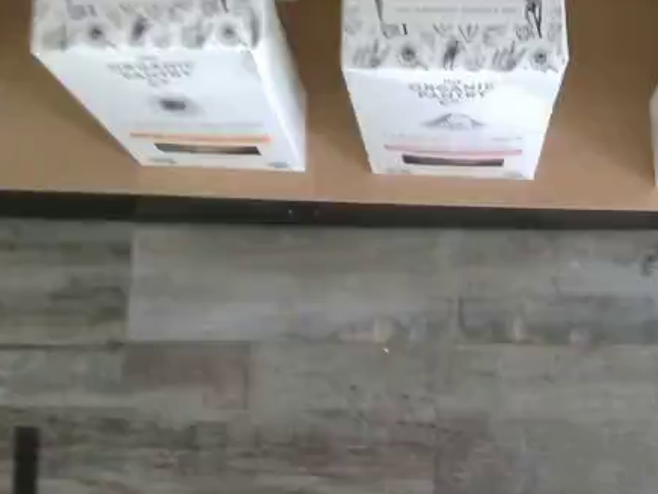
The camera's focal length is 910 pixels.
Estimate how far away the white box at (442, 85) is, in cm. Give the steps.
Physical span ~ 11.9 cm
Endpoints: (347, 85), (560, 85)
Span in pixels = 560 - 347 = 213 px
Depth = focal length * physical span / span in pixels = 910 * 11.9 / 213 = 50.8 cm
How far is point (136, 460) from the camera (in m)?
0.716
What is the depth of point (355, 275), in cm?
73.5
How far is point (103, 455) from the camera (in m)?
0.716
